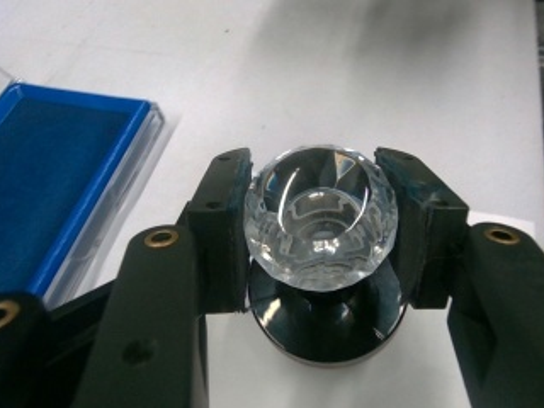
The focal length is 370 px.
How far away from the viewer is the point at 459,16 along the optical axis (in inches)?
8.41

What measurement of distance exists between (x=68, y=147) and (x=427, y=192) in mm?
168

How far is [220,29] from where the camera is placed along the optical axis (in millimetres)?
235

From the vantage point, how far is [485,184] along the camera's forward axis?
0.159 meters

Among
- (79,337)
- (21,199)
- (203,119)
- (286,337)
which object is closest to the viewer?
(79,337)

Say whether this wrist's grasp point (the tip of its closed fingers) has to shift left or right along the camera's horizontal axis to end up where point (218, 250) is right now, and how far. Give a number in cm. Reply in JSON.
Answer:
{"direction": "left", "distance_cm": 2.3}

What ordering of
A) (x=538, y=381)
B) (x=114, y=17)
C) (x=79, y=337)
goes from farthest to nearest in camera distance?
1. (x=114, y=17)
2. (x=79, y=337)
3. (x=538, y=381)

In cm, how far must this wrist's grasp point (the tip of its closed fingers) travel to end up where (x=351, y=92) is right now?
10.8

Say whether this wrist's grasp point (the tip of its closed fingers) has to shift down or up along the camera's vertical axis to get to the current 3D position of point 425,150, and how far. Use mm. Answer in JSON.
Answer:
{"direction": "up", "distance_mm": 21}

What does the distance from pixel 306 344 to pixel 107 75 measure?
0.202 m

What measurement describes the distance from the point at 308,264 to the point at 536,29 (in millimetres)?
217

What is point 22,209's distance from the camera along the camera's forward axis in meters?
0.167

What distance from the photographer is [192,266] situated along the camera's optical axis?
0.071 meters

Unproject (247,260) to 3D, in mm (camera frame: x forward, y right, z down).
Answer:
(94, -6, 14)

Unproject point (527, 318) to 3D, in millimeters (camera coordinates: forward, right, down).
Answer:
(54, 39, 18)

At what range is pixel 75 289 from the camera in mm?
159

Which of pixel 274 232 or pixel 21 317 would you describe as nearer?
pixel 21 317

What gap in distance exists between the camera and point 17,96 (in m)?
0.203

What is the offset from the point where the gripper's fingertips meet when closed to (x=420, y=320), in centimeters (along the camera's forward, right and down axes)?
(2.8, 4.5, 4.8)

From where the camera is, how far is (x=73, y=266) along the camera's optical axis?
15.7cm

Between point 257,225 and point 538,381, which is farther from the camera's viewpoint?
point 257,225

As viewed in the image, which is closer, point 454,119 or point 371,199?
point 371,199

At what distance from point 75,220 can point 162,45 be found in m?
0.131

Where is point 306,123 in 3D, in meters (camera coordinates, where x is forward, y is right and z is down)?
(0.189, 0.018, -0.041)

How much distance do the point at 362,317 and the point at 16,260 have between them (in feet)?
0.460

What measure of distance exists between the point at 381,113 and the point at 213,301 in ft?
0.456

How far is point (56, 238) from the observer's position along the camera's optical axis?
157mm
